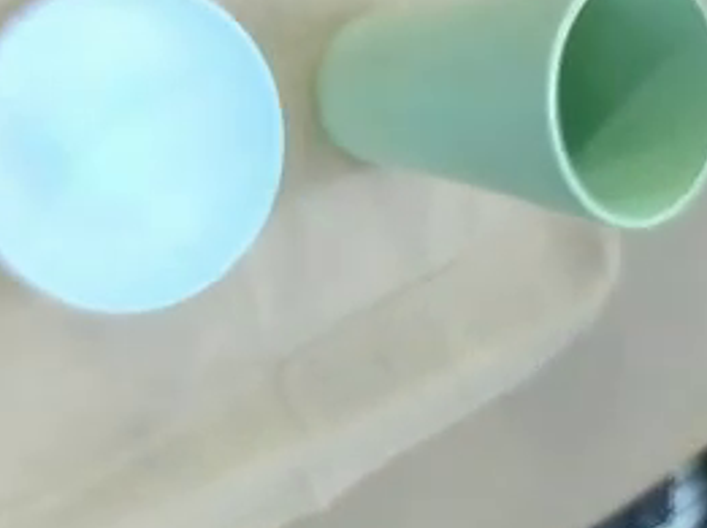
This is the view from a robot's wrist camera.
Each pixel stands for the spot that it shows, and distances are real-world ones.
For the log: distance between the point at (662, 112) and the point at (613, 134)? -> 2 centimetres
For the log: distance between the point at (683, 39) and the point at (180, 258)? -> 19 centimetres
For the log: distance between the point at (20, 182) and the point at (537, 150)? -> 17 centimetres
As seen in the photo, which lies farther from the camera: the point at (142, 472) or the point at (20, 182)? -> the point at (142, 472)
